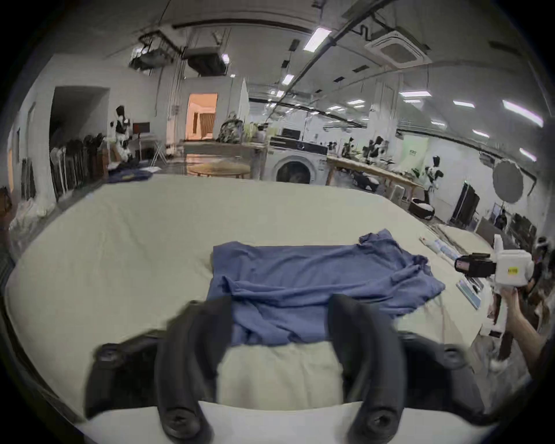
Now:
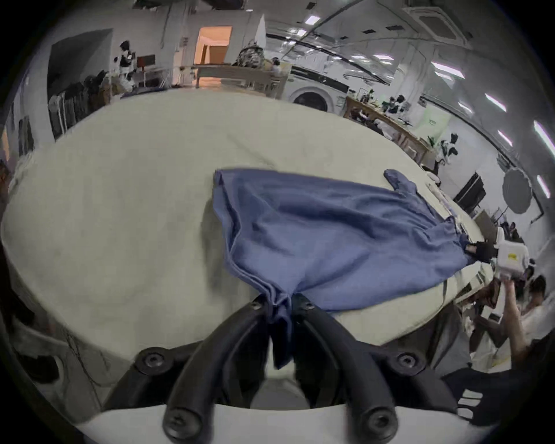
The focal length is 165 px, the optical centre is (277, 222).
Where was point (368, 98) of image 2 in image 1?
[349, 146]
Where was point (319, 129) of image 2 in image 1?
[297, 221]
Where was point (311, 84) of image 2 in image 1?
[291, 153]
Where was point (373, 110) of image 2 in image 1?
[354, 164]
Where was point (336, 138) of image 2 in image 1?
[316, 228]
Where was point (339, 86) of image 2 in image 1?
[318, 149]
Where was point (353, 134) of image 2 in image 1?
[336, 209]
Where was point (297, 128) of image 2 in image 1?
[271, 231]
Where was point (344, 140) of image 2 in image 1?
[326, 227]
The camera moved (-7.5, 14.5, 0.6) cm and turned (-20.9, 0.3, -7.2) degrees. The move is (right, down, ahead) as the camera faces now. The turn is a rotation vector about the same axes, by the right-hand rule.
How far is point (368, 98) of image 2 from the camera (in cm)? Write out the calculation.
Same point in image 1: (349, 146)
Lens distortion: too large to triangulate
Depth ≈ 452.0 cm
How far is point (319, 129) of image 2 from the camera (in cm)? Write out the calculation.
Same point in image 1: (297, 221)
Lens distortion: too large to triangulate
Depth ≈ 53.8 cm
